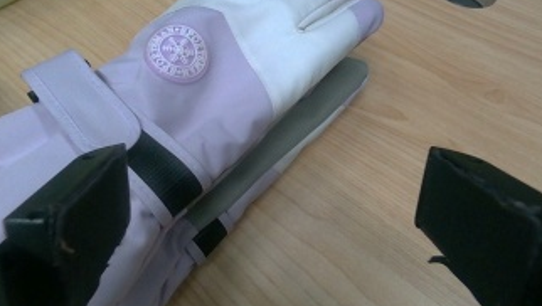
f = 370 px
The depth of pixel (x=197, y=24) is 16.7 cm.
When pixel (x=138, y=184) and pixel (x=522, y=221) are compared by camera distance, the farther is pixel (x=138, y=184).
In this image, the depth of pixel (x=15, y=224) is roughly 5.8 cm.
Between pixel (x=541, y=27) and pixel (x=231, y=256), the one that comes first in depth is pixel (x=231, y=256).
